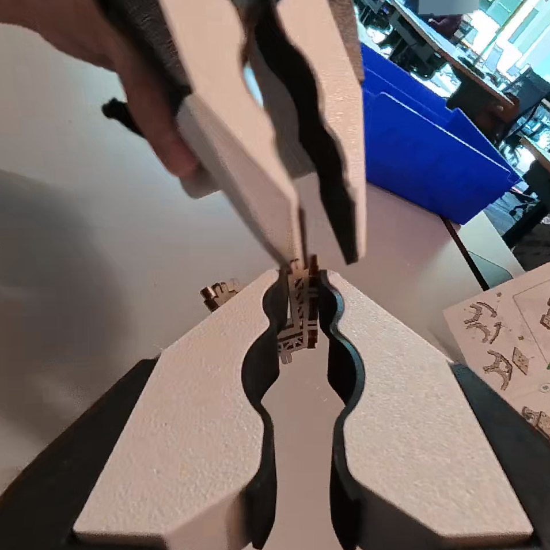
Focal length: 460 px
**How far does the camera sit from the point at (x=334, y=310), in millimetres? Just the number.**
114

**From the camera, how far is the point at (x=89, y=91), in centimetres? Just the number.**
40

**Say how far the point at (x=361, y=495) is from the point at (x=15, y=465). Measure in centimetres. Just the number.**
16

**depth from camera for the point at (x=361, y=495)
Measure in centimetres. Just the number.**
7

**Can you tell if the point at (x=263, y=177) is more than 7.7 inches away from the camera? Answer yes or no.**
no

